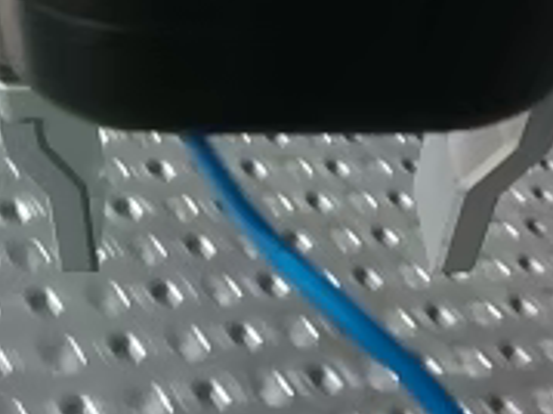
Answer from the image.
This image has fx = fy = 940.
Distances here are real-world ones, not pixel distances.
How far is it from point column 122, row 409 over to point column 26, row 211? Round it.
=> Between point column 122, row 409 and point column 26, row 211, the distance is 6 cm.
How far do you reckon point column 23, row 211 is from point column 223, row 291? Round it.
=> The segment joining point column 23, row 211 and point column 223, row 291 has a length of 5 cm.
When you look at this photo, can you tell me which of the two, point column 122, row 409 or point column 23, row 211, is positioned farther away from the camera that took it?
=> When point column 122, row 409 and point column 23, row 211 are compared by camera distance, the farther is point column 23, row 211.
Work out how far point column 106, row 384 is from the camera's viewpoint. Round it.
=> In camera coordinates, point column 106, row 384 has a depth of 18 cm.
